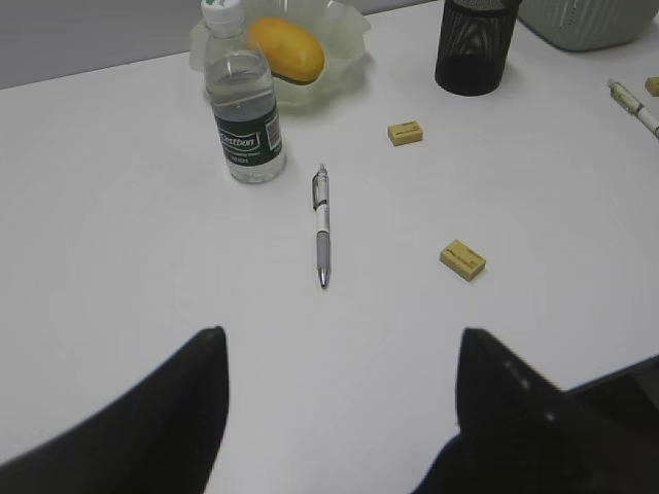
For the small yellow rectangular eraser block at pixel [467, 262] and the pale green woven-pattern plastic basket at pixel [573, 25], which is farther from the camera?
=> The pale green woven-pattern plastic basket
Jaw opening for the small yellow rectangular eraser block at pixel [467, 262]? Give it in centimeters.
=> 2.4 centimeters
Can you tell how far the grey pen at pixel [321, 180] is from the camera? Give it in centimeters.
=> 49.4 centimeters
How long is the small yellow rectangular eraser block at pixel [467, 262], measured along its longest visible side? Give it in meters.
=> 0.034 meters
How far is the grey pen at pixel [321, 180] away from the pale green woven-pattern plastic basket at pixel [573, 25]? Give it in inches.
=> 15.0 inches
